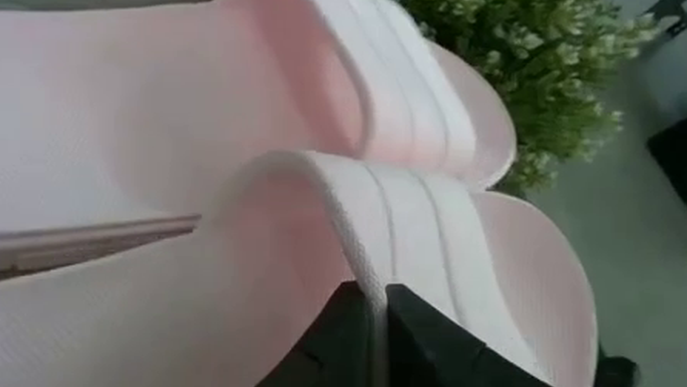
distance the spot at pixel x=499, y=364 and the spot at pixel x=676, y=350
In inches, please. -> Approximately 91.2 in.
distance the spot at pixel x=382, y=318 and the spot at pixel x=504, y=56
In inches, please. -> Approximately 8.6 in.
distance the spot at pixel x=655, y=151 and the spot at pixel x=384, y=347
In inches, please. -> Approximately 110.8 in.
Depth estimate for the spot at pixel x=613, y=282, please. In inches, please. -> I'd say 75.6 in.
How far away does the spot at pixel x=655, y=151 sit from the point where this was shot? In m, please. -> Roughly 2.458 m.
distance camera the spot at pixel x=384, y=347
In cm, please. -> 9.3 cm from the camera.
